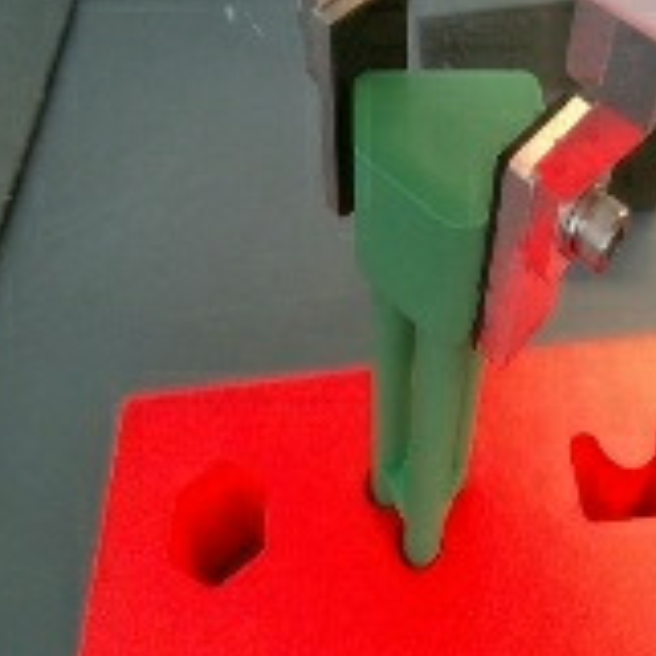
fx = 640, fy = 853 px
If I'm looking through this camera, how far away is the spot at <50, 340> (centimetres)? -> about 32.9cm
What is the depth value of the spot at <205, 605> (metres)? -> about 0.198m
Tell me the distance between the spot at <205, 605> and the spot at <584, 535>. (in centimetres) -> about 12.0cm
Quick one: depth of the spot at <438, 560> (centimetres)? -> about 19.5cm
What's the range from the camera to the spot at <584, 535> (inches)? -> about 7.6in
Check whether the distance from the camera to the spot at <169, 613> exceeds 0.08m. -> yep
